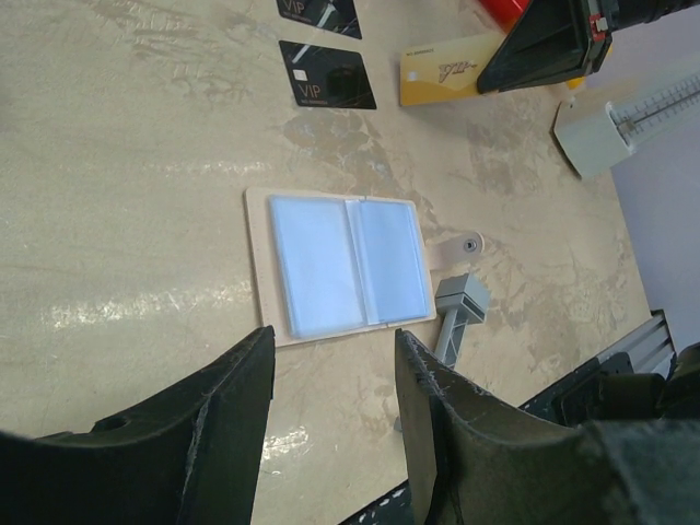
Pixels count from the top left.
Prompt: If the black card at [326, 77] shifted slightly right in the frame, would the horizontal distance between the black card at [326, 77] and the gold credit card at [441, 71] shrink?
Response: yes

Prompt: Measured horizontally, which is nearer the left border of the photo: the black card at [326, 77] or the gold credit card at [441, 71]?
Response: the black card

